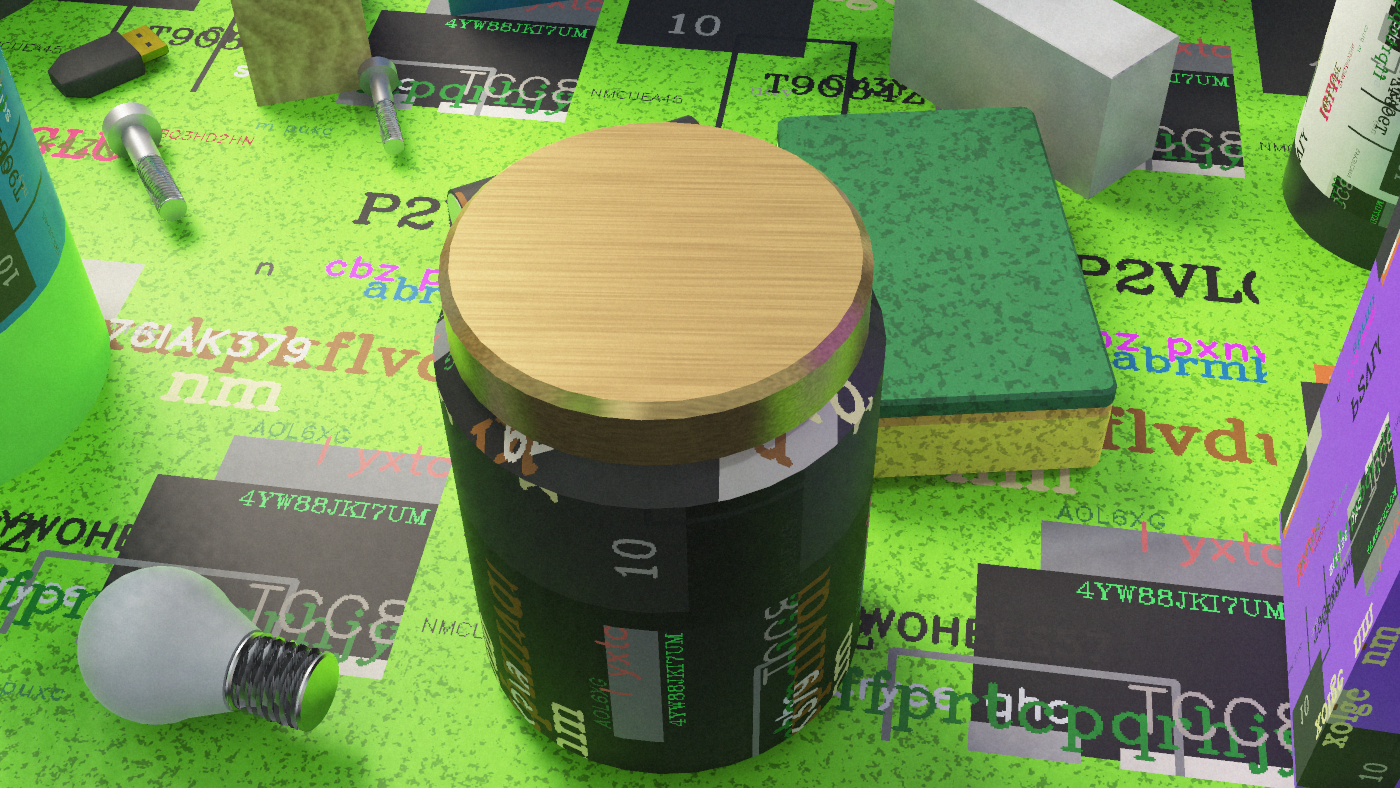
At what distance from the camera does the surface at [553, 676] appear? Measure in mm. Format: JSON
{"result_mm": 321}
Which is further off, the sponge at [969, 290] or the bolt at [381, 89]? Format: JSON
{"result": "bolt"}
Is the bulb at [195, 656] at a shallower depth than the jar at [663, 438]? Format: JSON
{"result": false}
Is the surface at [1009, 174] nearer the camera than the surface at [566, 181], or is it the reverse? Format: JSON
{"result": "surface at [566, 181]"}
